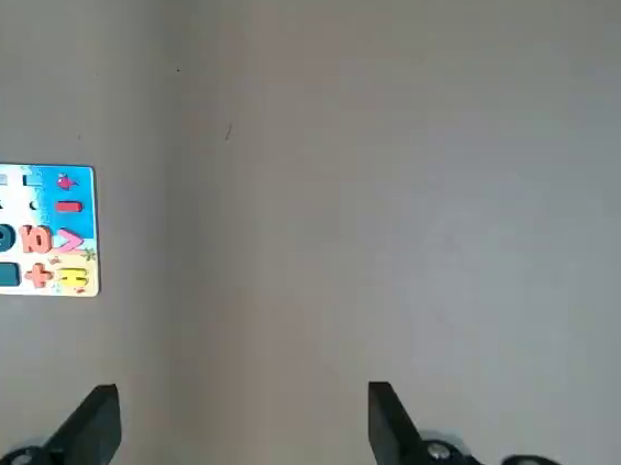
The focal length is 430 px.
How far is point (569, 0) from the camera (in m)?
0.504
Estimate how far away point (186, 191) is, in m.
0.561
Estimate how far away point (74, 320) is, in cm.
59.7
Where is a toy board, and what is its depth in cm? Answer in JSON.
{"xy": [7, 229], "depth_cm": 57.2}
